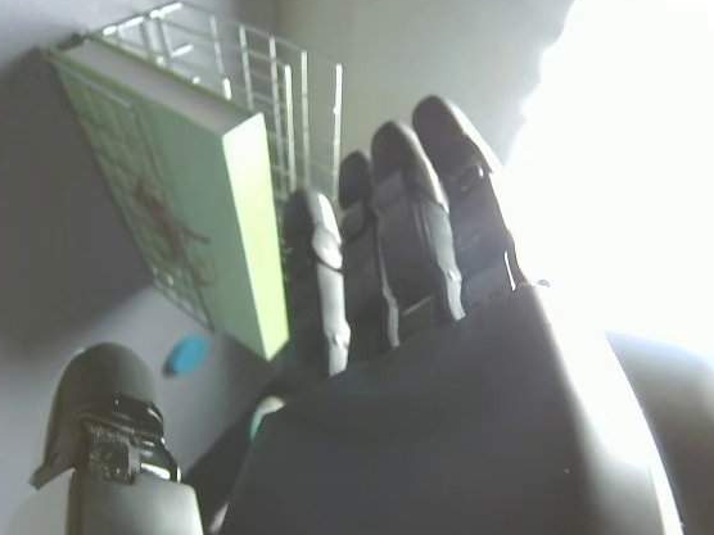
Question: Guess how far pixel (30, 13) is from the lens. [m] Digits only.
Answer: 0.24

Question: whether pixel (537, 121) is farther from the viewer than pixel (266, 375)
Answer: Nope

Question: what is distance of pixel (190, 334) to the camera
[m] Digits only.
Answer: 0.52

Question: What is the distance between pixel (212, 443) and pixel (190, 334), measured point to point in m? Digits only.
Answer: 0.31

